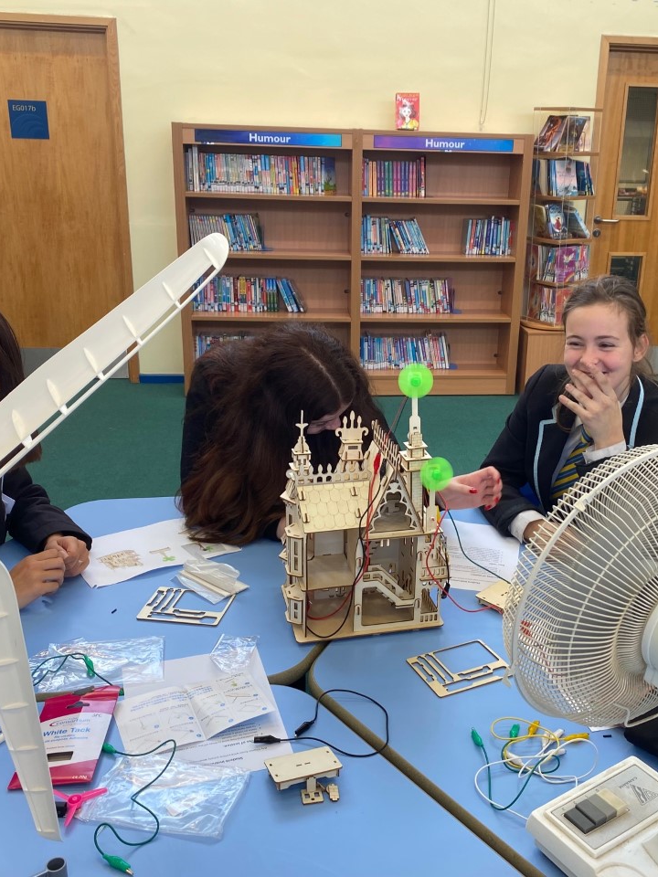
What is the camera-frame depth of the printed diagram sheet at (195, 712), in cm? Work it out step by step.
Edge pixels: (117, 729), (270, 695)
Actual span across the view ~ 26.0 cm
Span in pixels = sqrt((270 - 117)**2 + (729 - 695)**2) = 157 px
Focal length ~ 800 px
Distance from the camera = focal length * actual span / span in pixels = 800 * 26.0 / 157 = 132.5 cm
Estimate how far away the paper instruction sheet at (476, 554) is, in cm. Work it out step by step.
Edge pixels: (447, 553), (519, 553)
Actual span across the view ~ 17.2 cm
Span in pixels = 519 - 447 = 72 px
Distance from the camera = focal length * actual span / span in pixels = 800 * 17.2 / 72 = 191.1 cm
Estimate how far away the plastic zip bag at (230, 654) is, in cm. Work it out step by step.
Edge pixels: (209, 655), (257, 655)
Actual span across the view ~ 8.9 cm
Span in pixels = 257 - 209 = 48 px
Distance from the camera = focal length * actual span / span in pixels = 800 * 8.9 / 48 = 148.3 cm
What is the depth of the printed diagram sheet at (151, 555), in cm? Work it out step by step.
Edge pixels: (89, 585), (236, 547)
Actual span across the view ~ 35.3 cm
Span in pixels = sqrt((236 - 89)**2 + (585 - 547)**2) = 152 px
Distance from the camera = focal length * actual span / span in pixels = 800 * 35.3 / 152 = 185.8 cm
